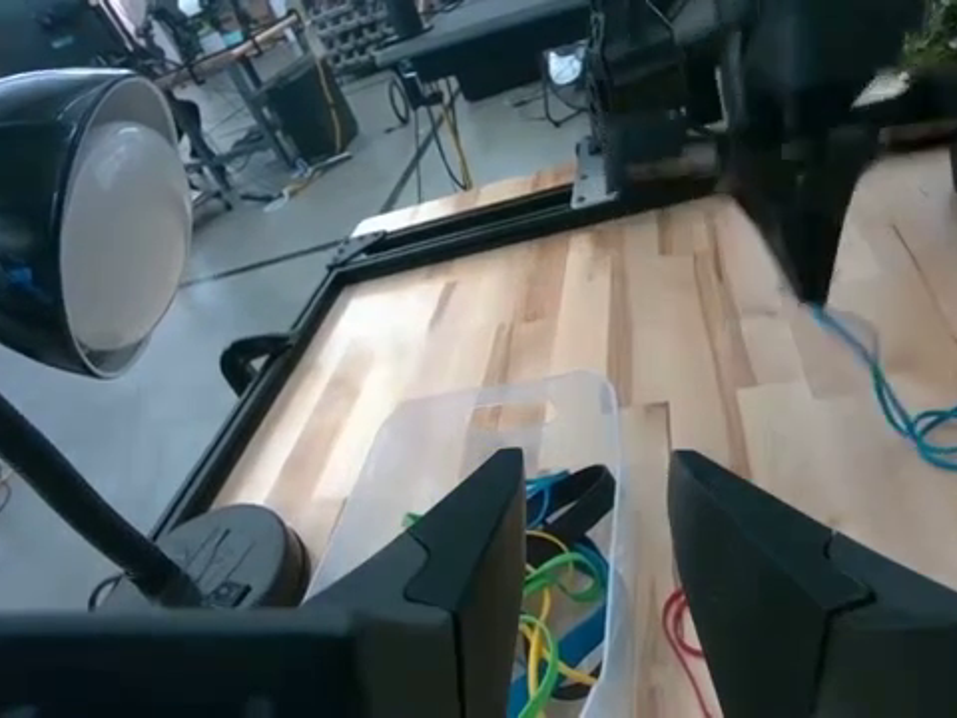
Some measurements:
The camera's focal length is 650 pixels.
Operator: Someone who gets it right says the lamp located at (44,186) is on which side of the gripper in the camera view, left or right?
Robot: Left.
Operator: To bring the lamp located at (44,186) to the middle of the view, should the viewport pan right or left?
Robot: Left.
